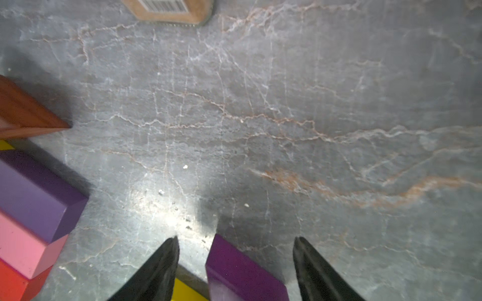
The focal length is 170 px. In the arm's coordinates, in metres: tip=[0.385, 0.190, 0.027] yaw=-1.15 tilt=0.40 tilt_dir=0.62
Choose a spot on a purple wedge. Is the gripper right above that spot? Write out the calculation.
Purple wedge: pixel (240, 269)
Where the gripper would land: (239, 228)
Gap right in the picture: about 0.002 m
Gap up in the picture: about -0.015 m
Picture right, in the arm's axes = (cos(yaw), sin(yaw)) = (cos(-1.15), sin(-1.15)) = (0.408, -0.913)
Picture up, in the arm's axes = (-sin(yaw), cos(yaw)) = (0.913, 0.408)
Move = gap right * picture right + gap up * picture up = 0.002 * (0.408, -0.913) + (-0.015) * (0.913, 0.408) = (-0.013, -0.008) m
Target = tip + move = (0.385, 0.190) + (-0.013, -0.008) = (0.372, 0.182) m
Length of the move = sqrt((-0.013)^2 + (-0.008)^2) = 0.015 m
Lined up (within 0.02 m)? 0.015 < 0.02, so yes
